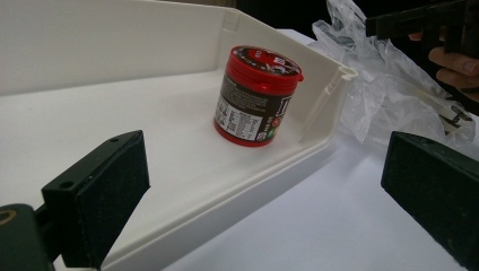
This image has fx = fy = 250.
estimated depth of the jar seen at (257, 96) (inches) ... 7.9
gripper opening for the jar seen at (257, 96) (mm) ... 61
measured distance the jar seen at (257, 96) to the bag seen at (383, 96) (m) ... 0.133
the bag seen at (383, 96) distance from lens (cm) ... 23.9
